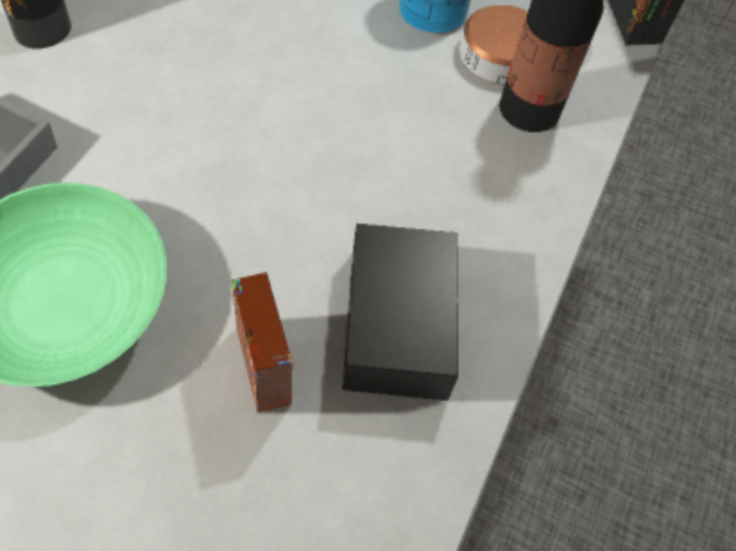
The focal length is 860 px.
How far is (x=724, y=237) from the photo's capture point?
1.58 m

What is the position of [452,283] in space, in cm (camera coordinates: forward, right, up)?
(68.3, 6.5, -0.6)

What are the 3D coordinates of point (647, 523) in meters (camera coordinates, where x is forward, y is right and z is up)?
(1.319, 0.399, -0.354)

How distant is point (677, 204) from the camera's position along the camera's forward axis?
1608 mm

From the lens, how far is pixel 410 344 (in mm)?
654

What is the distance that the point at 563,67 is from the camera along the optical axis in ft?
2.46

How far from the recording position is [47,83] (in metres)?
0.81

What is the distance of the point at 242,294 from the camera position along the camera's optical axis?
626mm

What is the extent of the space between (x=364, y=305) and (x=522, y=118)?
10.72 inches

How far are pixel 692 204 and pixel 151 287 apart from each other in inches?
47.50

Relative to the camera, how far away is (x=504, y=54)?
830 mm

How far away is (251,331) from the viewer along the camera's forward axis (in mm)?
612

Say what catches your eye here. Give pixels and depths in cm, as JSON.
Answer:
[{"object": "bottle", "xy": [559, 25], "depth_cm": 71.0}, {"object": "bowl", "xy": [49, 285], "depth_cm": 70.1}, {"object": "box", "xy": [262, 342], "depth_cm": 60.9}]
